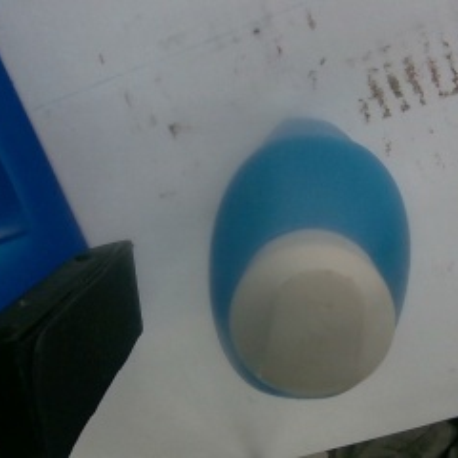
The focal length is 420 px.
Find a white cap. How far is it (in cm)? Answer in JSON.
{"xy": [313, 312], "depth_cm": 7.9}
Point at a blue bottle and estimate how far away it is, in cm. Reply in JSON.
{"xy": [310, 243], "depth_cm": 8.2}
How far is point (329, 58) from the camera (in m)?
0.24
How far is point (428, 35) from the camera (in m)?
0.24
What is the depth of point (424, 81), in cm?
24.4
